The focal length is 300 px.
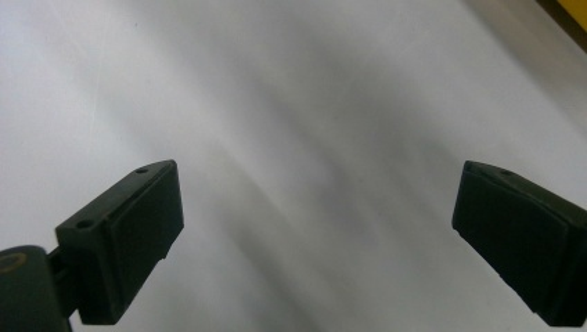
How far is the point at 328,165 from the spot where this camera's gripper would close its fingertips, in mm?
23

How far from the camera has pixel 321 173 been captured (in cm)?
13.3

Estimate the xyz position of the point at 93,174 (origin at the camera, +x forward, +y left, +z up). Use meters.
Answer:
(0.125, 0.084, -0.004)

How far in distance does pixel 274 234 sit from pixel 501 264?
3.20 inches

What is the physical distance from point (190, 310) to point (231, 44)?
4.56 inches

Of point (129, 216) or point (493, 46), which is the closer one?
point (129, 216)

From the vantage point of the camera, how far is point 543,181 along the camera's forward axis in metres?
0.140

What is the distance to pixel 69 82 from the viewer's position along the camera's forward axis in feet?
0.413

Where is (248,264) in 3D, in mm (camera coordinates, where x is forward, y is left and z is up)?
(129, 19, -42)

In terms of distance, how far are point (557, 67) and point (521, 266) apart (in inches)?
4.88

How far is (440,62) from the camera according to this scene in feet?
0.458

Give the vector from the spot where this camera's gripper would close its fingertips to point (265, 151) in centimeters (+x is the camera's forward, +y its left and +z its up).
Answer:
(1.9, 2.1, 1.3)

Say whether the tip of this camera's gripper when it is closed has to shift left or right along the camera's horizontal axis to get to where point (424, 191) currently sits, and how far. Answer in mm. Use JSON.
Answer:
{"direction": "right", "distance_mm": 51}

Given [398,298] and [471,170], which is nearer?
[471,170]

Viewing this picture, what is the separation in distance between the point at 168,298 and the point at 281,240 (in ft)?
0.174

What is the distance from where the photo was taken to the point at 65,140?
125mm

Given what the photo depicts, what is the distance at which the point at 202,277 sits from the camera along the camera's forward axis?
0.417 ft

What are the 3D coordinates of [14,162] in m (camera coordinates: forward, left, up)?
(0.123, 0.114, 0.001)

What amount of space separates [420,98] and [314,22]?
59 millimetres

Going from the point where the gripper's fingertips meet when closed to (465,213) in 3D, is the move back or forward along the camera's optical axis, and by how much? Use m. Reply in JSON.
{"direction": "back", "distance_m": 0.022}

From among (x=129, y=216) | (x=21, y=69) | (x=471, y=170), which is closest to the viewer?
(x=129, y=216)

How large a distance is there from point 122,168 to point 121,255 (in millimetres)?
73

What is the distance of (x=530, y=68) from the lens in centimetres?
14.3

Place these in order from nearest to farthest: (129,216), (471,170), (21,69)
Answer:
(129,216), (471,170), (21,69)

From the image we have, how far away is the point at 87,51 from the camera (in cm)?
12.7

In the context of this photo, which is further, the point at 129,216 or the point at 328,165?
the point at 328,165

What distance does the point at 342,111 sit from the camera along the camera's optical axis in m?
0.135
